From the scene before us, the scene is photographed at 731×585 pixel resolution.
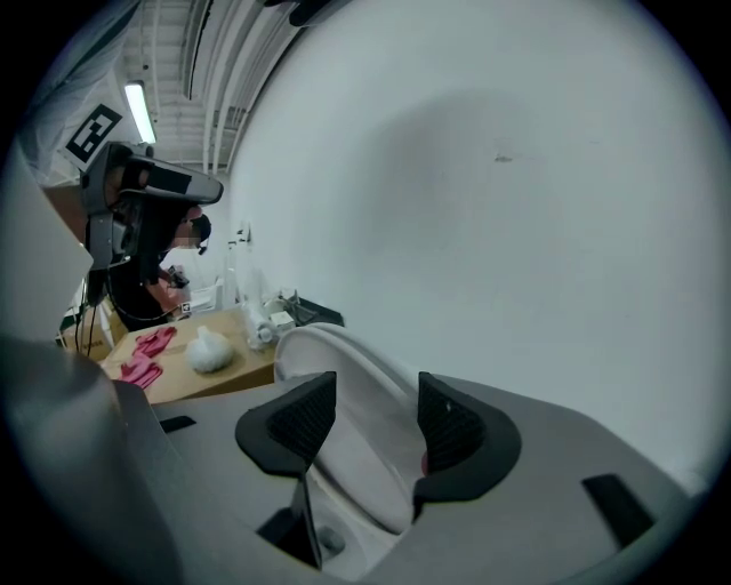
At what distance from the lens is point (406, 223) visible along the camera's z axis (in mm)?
318

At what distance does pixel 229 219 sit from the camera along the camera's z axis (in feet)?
7.311

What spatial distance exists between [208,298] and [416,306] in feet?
6.973

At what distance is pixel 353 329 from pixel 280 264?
58.1 centimetres

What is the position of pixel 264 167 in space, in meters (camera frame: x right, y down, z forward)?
(-0.699, -0.826, 0.901)

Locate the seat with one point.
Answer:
[367,434]

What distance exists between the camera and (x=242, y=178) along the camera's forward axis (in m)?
1.389

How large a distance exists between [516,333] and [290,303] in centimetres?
62.7

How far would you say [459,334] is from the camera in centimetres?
27.7

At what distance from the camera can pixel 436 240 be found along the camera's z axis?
0.283m

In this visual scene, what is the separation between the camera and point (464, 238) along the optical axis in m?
0.250

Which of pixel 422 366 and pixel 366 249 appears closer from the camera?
pixel 422 366

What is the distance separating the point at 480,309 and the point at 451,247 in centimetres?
11.1

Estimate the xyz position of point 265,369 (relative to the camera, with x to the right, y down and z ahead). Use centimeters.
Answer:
(-24.3, 18.4, 35.0)

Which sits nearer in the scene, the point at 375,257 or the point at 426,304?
the point at 426,304

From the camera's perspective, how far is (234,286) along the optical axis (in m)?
0.971

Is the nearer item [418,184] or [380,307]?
[418,184]

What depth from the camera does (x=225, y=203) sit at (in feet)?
7.548
